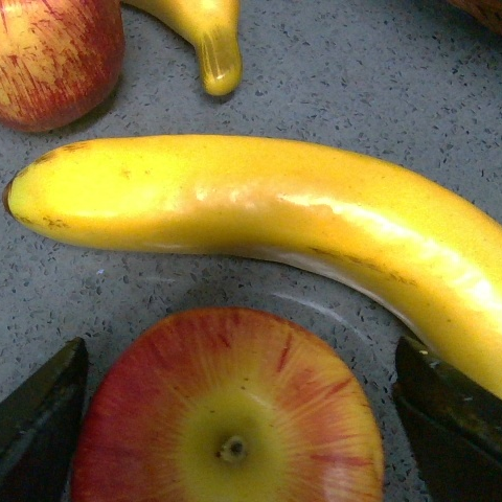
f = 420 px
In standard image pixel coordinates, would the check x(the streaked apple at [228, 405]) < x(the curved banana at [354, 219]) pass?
yes
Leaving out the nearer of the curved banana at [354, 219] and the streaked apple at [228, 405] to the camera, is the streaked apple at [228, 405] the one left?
no
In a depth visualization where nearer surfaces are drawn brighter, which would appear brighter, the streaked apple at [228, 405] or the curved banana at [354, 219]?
the streaked apple
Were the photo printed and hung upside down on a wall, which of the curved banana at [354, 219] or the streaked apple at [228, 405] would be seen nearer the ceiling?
the streaked apple
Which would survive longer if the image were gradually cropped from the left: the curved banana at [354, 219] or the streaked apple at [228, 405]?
the curved banana
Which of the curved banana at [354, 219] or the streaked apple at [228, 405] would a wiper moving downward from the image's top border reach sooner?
the curved banana
